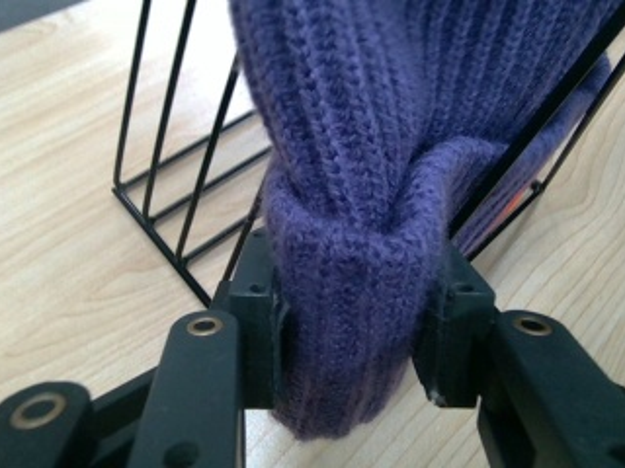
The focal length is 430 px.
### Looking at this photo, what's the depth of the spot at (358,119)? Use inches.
Maybe 2.6 in.

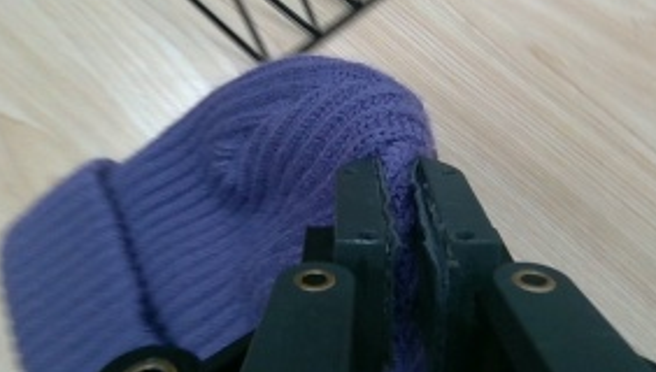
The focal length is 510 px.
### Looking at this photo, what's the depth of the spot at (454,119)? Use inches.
Maybe 9.8 in.

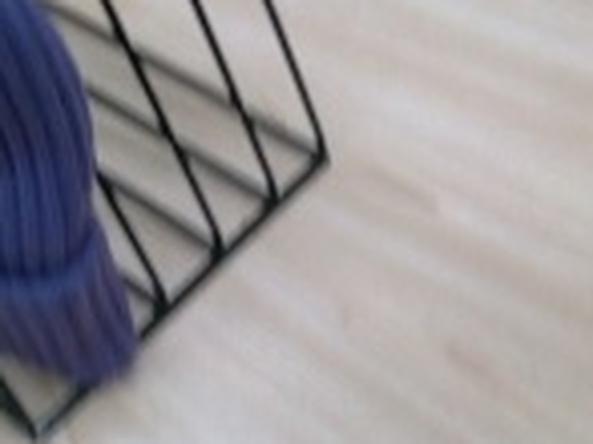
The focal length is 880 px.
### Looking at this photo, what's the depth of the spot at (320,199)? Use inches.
Maybe 13.4 in.

